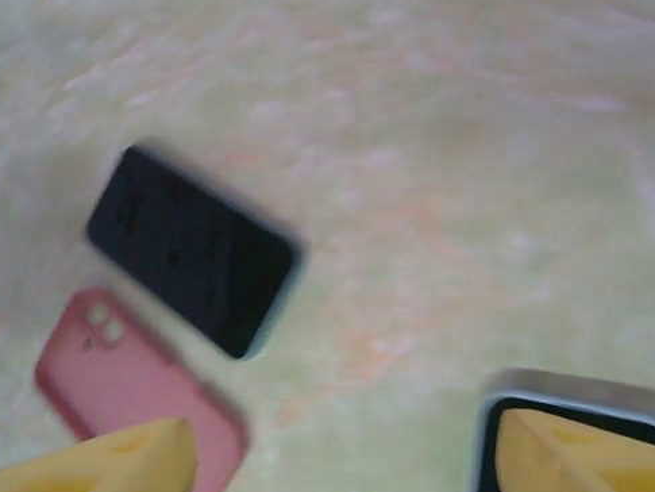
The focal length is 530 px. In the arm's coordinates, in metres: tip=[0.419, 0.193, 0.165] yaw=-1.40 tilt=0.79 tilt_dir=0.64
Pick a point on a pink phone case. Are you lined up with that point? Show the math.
Pink phone case: pixel (107, 376)
Spot straight below the gripper: (492, 393)
Gap right in the picture ≈ -0.223 m
Gap up in the picture ≈ 0.009 m
Picture right, in the arm's axes = (cos(yaw), sin(yaw)) = (cos(-1.40), sin(-1.40)) = (0.170, -0.985)
Picture up, in the arm's axes = (-sin(yaw), cos(yaw)) = (0.985, 0.170)
Move = gap right × picture right + gap up × picture up = -0.223 × (0.170, -0.985) + 0.009 × (0.985, 0.170) = (-0.029, 0.221) m
Target = tip + move = (0.419, 0.193) + (-0.029, 0.221) = (0.390, 0.414) m
Distance to move = √((-0.029)² + 0.221²) = 0.223 m
Lined up (within 0.02 m)? 0.223 ≥ 0.02, so no
